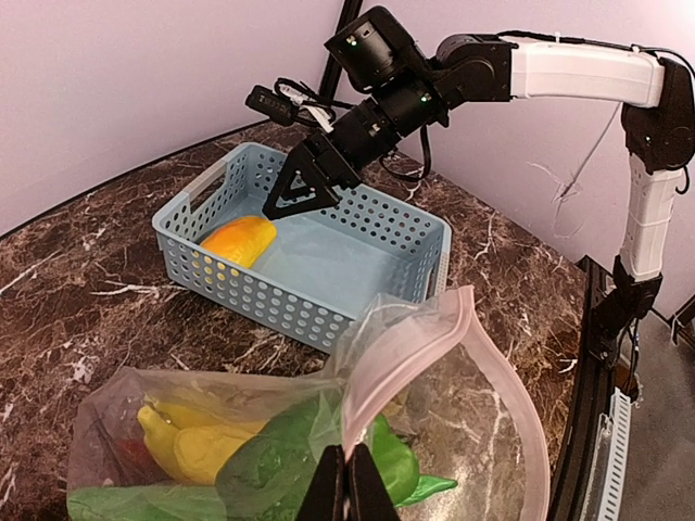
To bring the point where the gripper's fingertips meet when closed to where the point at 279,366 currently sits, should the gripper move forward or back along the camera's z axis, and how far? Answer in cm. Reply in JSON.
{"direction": "forward", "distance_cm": 26.6}

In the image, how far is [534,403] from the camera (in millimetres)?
400

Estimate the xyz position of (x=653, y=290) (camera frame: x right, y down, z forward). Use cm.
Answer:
(46.9, 4.2, 41.5)

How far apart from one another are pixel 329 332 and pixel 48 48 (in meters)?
0.473

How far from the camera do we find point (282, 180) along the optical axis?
1.144ft

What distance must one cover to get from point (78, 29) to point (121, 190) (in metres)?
0.237

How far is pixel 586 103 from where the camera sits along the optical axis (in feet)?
1.835

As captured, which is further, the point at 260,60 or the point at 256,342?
the point at 260,60

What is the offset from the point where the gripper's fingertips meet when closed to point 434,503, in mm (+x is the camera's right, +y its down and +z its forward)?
(88, 171, 197)

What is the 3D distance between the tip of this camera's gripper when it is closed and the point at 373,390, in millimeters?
21

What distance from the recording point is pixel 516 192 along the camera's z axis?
2.419 ft

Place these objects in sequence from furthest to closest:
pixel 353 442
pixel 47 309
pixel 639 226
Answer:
pixel 639 226 > pixel 47 309 > pixel 353 442

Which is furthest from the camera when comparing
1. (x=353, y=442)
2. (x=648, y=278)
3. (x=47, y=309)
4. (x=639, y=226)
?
(x=648, y=278)

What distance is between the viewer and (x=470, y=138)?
2.427 feet

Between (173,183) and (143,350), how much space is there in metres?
0.277

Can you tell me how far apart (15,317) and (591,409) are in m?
0.723

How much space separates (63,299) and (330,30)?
2.476 ft

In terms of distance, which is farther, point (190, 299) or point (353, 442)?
point (190, 299)

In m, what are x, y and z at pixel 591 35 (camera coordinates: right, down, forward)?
(0.467, -0.418, 0.485)

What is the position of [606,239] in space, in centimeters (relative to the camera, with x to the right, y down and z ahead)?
(58.1, -5.0, 66.1)

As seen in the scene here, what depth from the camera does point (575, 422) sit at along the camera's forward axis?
386 millimetres

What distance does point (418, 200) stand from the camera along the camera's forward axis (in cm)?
64.9

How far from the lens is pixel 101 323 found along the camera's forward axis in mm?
328

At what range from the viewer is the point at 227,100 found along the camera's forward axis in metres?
0.628

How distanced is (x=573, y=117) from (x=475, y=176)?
0.852 feet

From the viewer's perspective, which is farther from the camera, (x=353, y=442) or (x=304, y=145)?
(x=304, y=145)

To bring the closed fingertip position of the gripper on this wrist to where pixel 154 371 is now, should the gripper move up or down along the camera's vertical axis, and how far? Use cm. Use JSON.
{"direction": "down", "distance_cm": 4.9}
